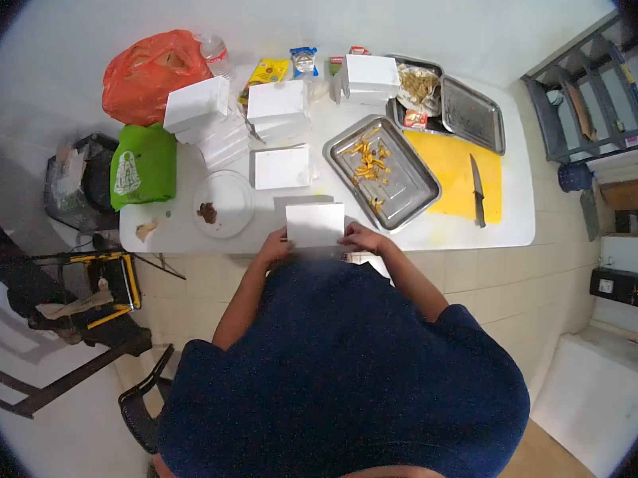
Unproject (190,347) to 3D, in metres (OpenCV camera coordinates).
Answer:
(-0.262, 0.222, 0.414)

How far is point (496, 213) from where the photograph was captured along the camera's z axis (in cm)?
75.5

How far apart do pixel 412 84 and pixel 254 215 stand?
0.768 meters

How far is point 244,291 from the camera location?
521 millimetres

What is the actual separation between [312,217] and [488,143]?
79.5 cm

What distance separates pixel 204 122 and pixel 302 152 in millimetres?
300

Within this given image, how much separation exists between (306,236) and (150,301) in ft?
5.191

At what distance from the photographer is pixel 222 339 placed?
0.433 meters

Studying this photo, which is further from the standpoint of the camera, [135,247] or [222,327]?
[135,247]

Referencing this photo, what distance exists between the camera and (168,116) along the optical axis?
0.484m

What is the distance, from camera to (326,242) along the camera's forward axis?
0.692 m

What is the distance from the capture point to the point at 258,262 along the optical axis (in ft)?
1.901

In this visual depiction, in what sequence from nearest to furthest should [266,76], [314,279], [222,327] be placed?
[222,327]
[314,279]
[266,76]

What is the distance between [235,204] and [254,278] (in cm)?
33.4

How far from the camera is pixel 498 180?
770mm

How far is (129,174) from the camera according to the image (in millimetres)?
640

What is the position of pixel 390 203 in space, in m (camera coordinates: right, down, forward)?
(0.236, -0.117, 0.775)

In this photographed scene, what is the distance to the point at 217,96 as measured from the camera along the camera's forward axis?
485 mm

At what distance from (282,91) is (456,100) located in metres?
0.674

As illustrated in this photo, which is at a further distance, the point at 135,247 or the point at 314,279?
the point at 135,247

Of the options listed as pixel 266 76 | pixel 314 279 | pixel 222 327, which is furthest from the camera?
pixel 266 76

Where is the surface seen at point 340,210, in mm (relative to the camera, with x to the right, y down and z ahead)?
(60, -80, 689)

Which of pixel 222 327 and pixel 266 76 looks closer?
pixel 222 327
